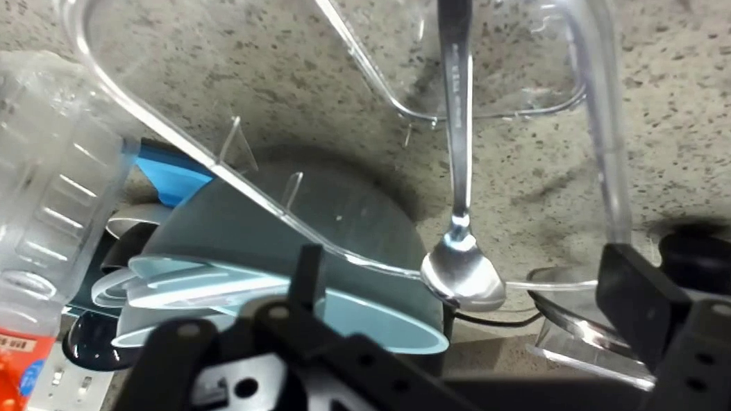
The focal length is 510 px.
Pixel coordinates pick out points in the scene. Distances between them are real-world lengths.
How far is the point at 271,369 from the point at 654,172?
23.7 centimetres

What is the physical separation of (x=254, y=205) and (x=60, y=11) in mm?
132

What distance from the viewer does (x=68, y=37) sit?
27.4cm

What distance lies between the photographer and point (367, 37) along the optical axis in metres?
0.222

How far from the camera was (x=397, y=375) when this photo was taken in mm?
88

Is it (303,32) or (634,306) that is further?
(303,32)

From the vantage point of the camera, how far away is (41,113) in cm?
28.9

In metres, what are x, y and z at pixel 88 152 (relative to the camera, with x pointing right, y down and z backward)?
(-0.163, -0.031, -0.302)

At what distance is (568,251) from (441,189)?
12.6cm

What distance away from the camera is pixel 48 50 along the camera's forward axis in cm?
29.4

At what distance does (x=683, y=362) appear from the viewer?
0.300 ft

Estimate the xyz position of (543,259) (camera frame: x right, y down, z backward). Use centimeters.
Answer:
(14.7, 4.5, -41.8)

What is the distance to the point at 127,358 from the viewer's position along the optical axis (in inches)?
25.35

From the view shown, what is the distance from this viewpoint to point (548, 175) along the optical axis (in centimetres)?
29.3

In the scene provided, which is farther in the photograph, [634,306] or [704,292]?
[704,292]

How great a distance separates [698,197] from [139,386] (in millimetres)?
293

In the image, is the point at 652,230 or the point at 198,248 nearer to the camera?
the point at 198,248

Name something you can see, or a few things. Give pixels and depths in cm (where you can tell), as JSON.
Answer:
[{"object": "round pale blue bowl", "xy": [255, 235], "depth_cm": 27.0}, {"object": "shiny silver metal spoon", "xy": [459, 139]}]
